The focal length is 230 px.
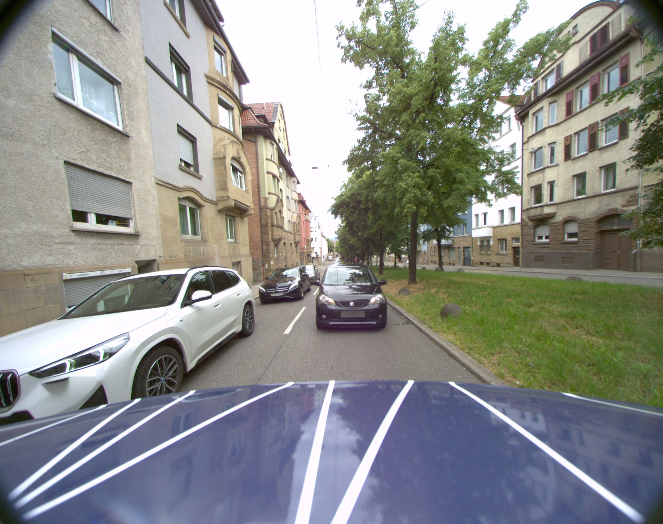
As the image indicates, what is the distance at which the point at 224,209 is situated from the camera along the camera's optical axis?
13.0 m

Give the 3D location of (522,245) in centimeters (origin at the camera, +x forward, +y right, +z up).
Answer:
(2320, 1890, 194)

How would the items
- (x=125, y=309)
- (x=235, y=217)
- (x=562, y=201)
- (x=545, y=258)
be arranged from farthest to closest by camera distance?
(x=545, y=258) → (x=562, y=201) → (x=235, y=217) → (x=125, y=309)

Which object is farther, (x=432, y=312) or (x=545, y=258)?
(x=545, y=258)

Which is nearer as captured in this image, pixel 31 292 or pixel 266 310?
pixel 31 292

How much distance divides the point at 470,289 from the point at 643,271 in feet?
46.1

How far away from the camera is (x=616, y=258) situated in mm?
15744

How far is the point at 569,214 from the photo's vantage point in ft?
60.3

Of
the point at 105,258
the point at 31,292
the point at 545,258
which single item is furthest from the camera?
the point at 545,258

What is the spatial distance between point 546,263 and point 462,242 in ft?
46.6

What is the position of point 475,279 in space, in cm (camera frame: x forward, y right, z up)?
(1218, 746, -75)

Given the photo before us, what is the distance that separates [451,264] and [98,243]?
41565mm

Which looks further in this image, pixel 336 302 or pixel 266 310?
pixel 266 310

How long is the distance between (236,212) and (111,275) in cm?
947

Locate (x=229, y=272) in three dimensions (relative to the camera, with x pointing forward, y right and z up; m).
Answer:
(13.97, -6.18, -0.49)

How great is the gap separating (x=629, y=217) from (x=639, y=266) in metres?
14.8

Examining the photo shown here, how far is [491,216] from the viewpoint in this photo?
2726cm

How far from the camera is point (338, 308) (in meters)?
5.14

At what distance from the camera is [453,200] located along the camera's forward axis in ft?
25.5

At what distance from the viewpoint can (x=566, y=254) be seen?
18643 mm

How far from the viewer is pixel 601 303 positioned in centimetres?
556

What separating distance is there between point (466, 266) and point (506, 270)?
10.4 metres

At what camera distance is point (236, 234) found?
51.4 ft
